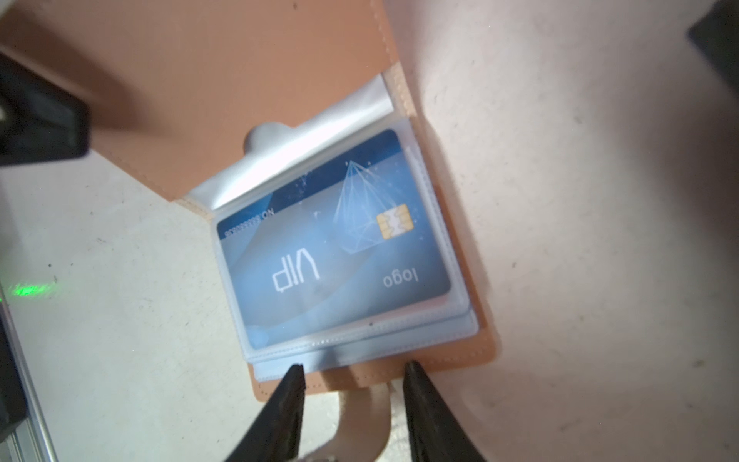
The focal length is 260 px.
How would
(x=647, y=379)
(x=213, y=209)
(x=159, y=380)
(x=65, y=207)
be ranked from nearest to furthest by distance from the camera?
(x=647, y=379) → (x=213, y=209) → (x=159, y=380) → (x=65, y=207)

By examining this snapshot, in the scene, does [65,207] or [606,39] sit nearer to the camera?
[606,39]

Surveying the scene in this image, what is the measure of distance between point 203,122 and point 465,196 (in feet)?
0.31

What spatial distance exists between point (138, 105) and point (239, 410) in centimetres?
12.7

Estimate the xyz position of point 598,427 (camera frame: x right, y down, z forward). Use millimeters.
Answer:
(74, 56, 78)

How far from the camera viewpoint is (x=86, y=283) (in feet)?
0.55

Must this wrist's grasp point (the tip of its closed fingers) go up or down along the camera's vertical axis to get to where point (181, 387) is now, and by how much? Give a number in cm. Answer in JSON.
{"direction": "down", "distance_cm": 2.8}

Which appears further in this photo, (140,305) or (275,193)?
(140,305)

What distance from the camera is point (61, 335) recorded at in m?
0.18

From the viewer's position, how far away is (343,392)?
0.10 meters

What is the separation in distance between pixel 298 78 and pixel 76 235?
7.45 inches

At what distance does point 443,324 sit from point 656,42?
9.5 centimetres

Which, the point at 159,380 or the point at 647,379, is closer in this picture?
the point at 647,379

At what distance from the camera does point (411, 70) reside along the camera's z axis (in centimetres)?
9.3

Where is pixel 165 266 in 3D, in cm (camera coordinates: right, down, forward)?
(-10.3, 1.8, 14.0)

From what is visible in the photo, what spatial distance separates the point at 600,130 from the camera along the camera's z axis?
7.5 centimetres

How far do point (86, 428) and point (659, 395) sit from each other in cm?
29.2

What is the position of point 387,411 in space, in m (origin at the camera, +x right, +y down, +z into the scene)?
(0.012, 0.064, 0.097)

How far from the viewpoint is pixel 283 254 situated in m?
0.10

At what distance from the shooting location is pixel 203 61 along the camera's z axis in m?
0.08

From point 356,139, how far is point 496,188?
50 mm

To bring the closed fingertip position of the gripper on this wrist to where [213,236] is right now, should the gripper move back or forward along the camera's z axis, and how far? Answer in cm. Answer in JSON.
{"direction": "forward", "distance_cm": 2.3}

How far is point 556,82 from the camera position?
7.8cm

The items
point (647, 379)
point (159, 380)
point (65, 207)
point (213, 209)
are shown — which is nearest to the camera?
point (647, 379)

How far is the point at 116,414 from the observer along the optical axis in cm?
15.9

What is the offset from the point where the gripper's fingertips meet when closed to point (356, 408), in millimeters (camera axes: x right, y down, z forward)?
(1, 13, 3)

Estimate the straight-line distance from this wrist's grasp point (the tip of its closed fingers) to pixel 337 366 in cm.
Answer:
0.8
